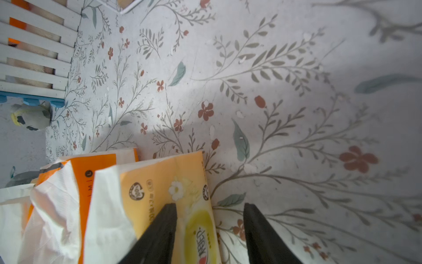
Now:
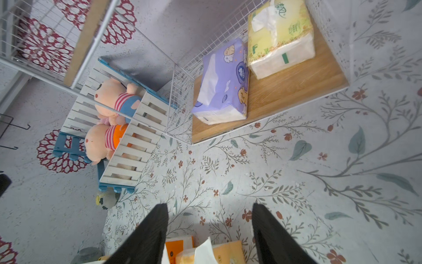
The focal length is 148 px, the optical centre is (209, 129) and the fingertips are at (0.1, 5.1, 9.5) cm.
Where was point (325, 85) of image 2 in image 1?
out of view
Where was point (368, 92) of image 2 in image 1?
out of view
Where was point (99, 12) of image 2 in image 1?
out of view
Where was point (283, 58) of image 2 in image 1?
out of view
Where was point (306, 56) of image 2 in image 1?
out of view
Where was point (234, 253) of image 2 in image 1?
[183, 170]
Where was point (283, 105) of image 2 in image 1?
out of view
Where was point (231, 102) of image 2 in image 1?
out of view
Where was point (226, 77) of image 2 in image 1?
out of view
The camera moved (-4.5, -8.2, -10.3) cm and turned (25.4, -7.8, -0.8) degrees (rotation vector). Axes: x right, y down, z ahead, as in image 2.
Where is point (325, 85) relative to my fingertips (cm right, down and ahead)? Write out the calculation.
Match in image 1: out of view, so can't triangulate
Depth ≈ 21.1 cm
Right of the camera ≈ 16.7 cm
Down from the camera ≈ -5.9 cm
From the fingertips = (right, down, depth) - fingertips = (16.7, -5.9, 21.1) - (0.1, 5.1, 9.5) = (16.6, -11.0, 11.6) cm
Between the fingers? no
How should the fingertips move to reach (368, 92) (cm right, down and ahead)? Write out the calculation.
Match in image 1: out of view, so can't triangulate
Depth ≈ 18.9 cm
Right of the camera ≈ 20.5 cm
Down from the camera ≈ -4.4 cm
From the fingertips = (right, down, depth) - fingertips = (20.5, -4.4, 18.9) - (0.1, 5.1, 9.5) = (20.4, -9.5, 9.4) cm
Between the fingers? no
